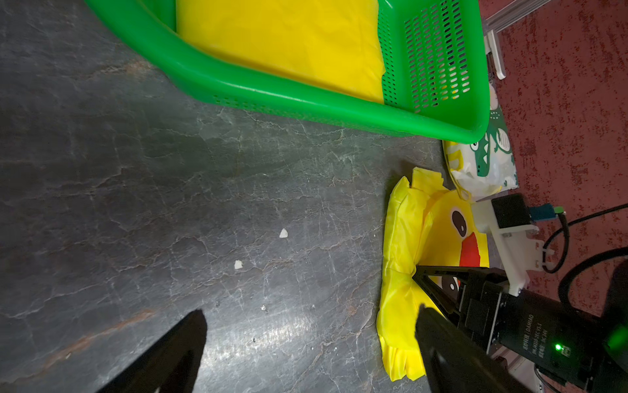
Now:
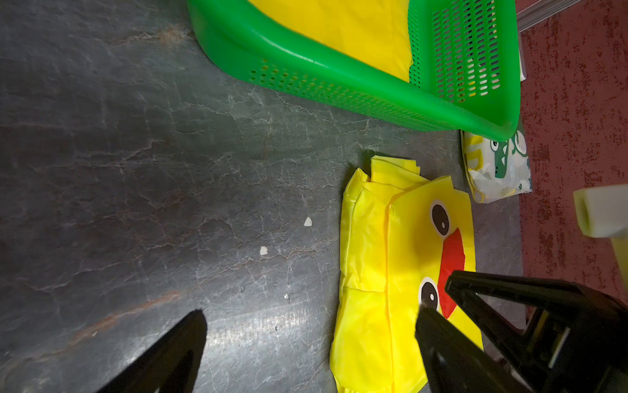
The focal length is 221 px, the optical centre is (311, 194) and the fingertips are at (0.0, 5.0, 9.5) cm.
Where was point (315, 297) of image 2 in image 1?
[294, 307]
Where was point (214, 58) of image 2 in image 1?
[179, 86]
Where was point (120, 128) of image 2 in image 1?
[89, 158]
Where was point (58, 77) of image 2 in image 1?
[26, 115]
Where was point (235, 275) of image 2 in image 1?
[209, 290]
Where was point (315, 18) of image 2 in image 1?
[279, 38]
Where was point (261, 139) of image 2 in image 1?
[232, 156]
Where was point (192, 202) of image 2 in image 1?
[163, 222]
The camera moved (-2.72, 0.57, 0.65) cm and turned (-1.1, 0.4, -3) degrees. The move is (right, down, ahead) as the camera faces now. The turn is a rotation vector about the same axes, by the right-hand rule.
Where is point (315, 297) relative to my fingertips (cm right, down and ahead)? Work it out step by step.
Same point in image 1: (294, 307)
Lens distortion: small
Corrected for the turn = (294, 307) rotated by (1.1, -0.4, 3) degrees = (287, 301)
Shift in x = 287 − 315 = -28 px
Pixels from centre = 287 − 311 = -24 px
Depth = (focal length × move right − pixels from centre × move ahead) / shift = (221 × (-2.72) − (-24) × 0.65) / (-28) = (-601.12 − (-15.6)) / (-28) = -585.52 / (-28) = 20.9 cm
Right of the camera ≈ 0.4 cm
Down from the camera ≈ 9.1 cm
Offset = (right, down, depth) − fingertips = (0.4, 9.1, 20.9) − (0.0, 5.0, 9.5) = (0.4, 4.1, 11.4) cm
Is that point where the fingertips would close? no
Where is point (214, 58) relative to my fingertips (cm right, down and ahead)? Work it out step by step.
Same point in image 1: (179, 86)
Lens distortion: small
Corrected for the turn = (179, 86) rotated by (1.1, -0.4, 3) degrees = (182, 73)
Shift in x = 182 − 214 = -32 px
Pixels from centre = 182 − 311 = -129 px
Depth = (focal length × move right − pixels from centre × move ahead) / shift = (221 × (-2.72) − (-129) × 0.65) / (-32) = (-601.12 − (-83.85)) / (-32) = -517.27 / (-32) = 16.2 cm
Right of the camera ≈ -7.2 cm
Down from the camera ≈ -9.4 cm
Offset = (right, down, depth) − fingertips = (-7.2, -9.4, 16.2) − (0.0, 5.0, 9.5) = (-7.2, -14.4, 6.7) cm
Is that point where the fingertips would close? no
